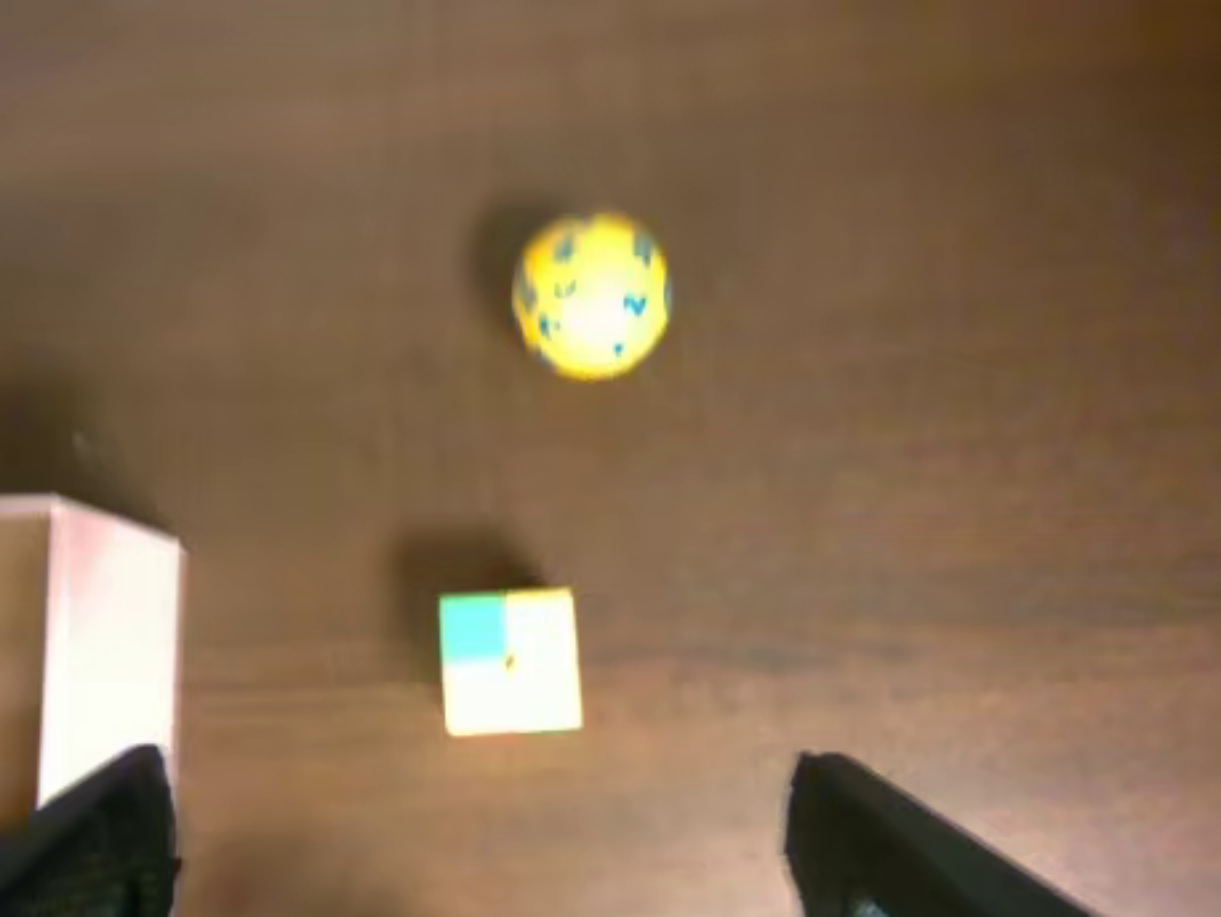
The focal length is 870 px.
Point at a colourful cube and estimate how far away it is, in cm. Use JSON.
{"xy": [507, 630], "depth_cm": 32.5}
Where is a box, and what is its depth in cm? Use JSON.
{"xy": [22, 590], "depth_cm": 38.2}
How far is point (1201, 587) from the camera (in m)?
0.37
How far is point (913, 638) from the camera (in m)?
0.37
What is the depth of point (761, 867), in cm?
35.2
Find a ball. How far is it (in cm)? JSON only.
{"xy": [590, 297], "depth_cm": 34.2}
